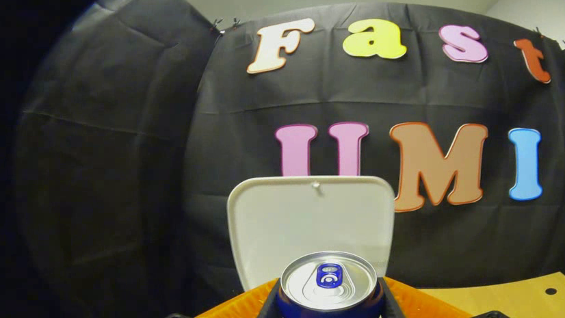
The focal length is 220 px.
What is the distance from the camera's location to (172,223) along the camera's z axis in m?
0.717

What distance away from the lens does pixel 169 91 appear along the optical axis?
2.224 ft

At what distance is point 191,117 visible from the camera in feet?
2.703

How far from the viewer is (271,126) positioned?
2.313ft

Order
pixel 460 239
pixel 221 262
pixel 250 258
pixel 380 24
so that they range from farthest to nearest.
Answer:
1. pixel 221 262
2. pixel 380 24
3. pixel 460 239
4. pixel 250 258

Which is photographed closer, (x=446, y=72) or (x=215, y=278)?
(x=446, y=72)

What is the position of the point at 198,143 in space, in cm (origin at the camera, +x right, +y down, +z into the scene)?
(-33.6, -7.1, 81.6)

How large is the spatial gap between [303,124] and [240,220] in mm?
483

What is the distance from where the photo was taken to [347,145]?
59.4 cm

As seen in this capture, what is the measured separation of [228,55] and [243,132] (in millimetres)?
426

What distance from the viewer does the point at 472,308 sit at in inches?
10.63

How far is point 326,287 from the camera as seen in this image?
4.20 inches

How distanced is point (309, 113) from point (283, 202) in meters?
0.489

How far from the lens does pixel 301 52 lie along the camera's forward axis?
2.305 feet

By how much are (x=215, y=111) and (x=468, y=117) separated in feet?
2.863

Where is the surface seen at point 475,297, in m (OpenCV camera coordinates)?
(0.536, 0.466, 0.311)

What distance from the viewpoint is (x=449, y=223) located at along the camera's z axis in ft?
1.554

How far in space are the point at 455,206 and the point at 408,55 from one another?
58.0cm

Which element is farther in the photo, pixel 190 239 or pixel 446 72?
pixel 190 239

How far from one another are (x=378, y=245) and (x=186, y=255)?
839 millimetres

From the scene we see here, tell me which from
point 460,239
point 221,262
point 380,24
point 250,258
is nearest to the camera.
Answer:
point 250,258

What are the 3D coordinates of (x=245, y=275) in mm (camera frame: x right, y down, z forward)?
(-54, 158, 228)

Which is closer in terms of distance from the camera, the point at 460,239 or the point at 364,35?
the point at 460,239
